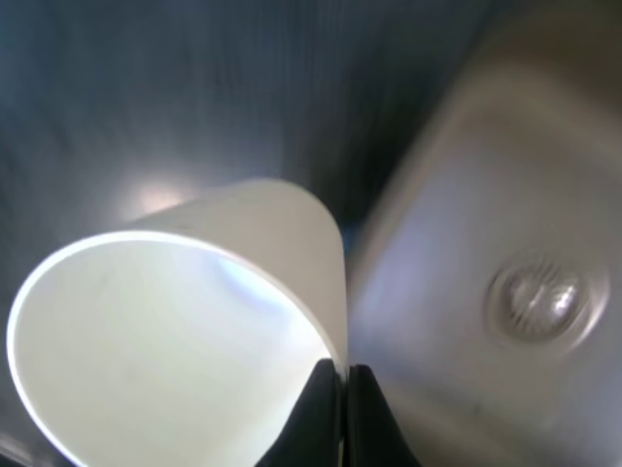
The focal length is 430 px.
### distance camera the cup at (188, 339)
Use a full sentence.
Along the camera's viewing axis, the cup at (188, 339) is 13.6 cm out.

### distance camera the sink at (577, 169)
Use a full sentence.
Along the camera's viewing axis, the sink at (577, 169) is 22.0 cm out.

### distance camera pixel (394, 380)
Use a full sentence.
Along the camera's viewing axis, pixel (394, 380) is 25.4 cm out.

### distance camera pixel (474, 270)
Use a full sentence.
Along the camera's viewing axis, pixel (474, 270) is 23.6 cm out.

